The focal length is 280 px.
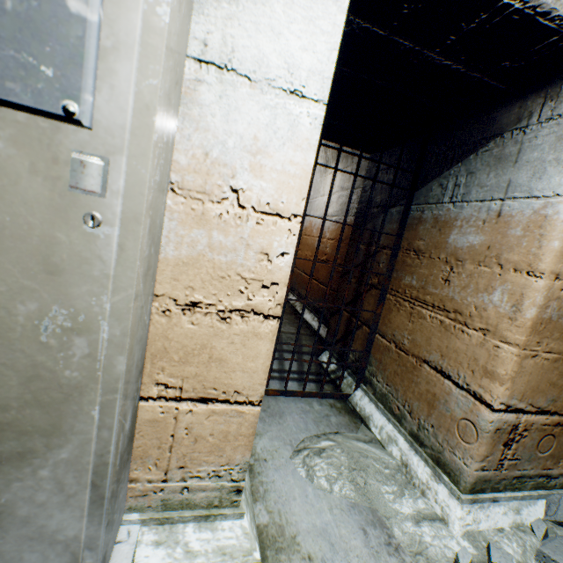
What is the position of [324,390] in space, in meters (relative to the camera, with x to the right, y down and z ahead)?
(0.36, 0.92, 2.39)

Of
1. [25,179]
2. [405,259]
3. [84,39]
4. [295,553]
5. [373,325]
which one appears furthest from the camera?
[373,325]

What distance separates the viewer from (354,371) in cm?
242

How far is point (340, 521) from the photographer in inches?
50.6

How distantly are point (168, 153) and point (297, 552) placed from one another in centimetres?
149

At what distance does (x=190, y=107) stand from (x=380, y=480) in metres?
1.88

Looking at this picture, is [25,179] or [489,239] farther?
[489,239]

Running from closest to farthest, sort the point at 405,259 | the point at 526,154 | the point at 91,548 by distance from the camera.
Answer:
the point at 91,548 < the point at 526,154 < the point at 405,259

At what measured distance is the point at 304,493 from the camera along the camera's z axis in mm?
1383

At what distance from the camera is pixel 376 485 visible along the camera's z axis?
4.86 ft

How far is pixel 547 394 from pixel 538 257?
684 millimetres

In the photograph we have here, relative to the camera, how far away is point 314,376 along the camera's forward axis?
8.54 feet

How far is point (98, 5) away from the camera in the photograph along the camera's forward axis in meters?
0.43

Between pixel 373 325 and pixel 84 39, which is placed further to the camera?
pixel 373 325

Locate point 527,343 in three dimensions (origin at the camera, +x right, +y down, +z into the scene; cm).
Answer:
(109, 27, 125)

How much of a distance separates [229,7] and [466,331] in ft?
5.41

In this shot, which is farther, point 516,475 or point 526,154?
point 516,475

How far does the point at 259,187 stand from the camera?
84 cm

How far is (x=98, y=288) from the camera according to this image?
53cm

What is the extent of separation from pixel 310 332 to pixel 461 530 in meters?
2.56

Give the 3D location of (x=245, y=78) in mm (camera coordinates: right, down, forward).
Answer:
(-98, -557, 773)

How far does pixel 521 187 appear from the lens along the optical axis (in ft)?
4.35

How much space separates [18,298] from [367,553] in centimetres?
153
